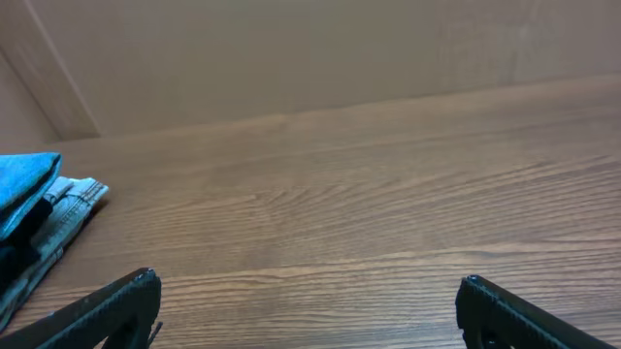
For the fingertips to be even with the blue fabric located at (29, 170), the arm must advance 20.6 centimetres.
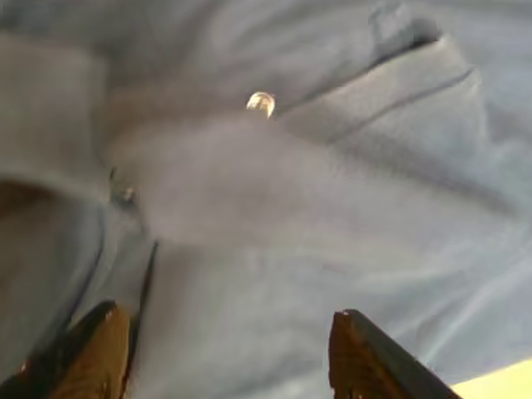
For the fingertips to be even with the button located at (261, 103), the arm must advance 11.3 centimetres.
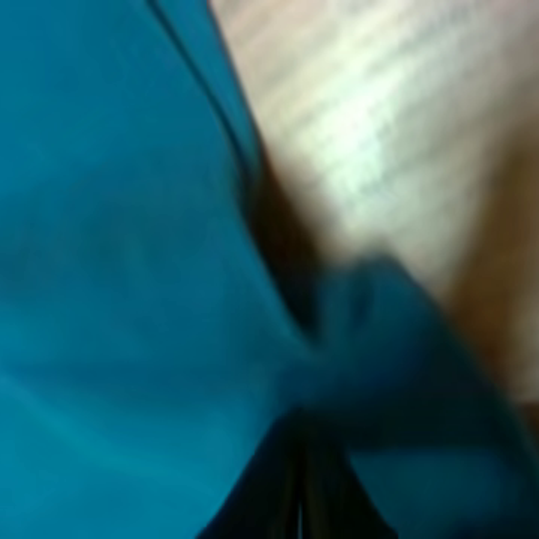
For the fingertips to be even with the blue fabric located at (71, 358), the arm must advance 4.0 centimetres.
